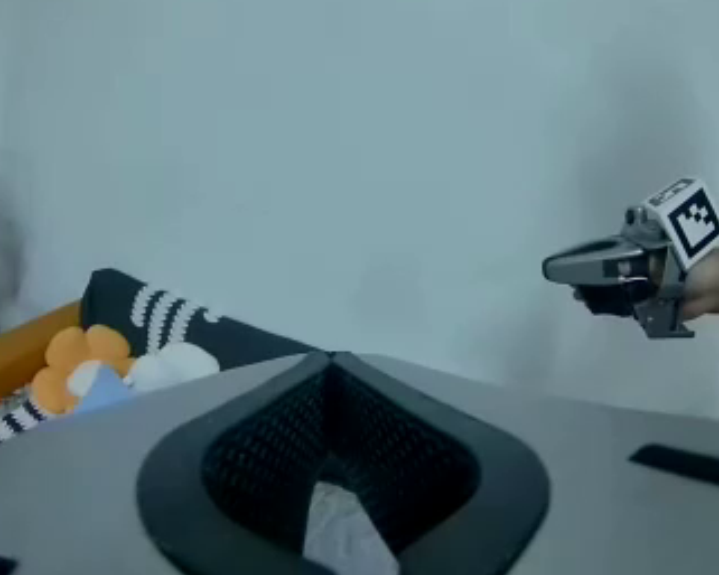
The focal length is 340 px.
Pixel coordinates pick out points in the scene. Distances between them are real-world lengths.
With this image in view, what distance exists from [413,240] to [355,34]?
0.462 meters

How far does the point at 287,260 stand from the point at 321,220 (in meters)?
0.130

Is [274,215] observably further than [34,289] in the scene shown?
No

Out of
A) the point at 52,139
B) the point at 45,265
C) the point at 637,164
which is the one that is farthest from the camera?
the point at 45,265

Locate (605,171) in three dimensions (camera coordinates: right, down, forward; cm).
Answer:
(53.7, -21.5, 62.2)

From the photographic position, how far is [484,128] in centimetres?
61.9

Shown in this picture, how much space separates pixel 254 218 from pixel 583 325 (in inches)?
32.31

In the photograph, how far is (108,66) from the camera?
63.7 centimetres

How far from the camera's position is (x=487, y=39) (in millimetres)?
541

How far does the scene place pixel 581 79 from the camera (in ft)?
1.808

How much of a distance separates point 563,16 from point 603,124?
243mm

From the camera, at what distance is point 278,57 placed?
59.8 cm

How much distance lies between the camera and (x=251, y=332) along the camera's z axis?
0.856m

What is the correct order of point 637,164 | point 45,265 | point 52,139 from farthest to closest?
point 45,265
point 52,139
point 637,164

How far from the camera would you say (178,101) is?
0.662 meters

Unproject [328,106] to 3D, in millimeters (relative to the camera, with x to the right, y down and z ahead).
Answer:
(-62, -376, 634)

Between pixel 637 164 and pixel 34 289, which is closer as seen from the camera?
pixel 637 164

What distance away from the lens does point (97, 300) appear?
839 millimetres

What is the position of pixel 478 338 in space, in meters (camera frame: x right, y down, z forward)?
(0.276, 0.127, 0.808)

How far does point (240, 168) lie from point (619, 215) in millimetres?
867

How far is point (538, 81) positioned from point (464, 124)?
0.600 ft

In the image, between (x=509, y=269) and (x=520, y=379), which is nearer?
(x=509, y=269)

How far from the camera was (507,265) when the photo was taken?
0.729m
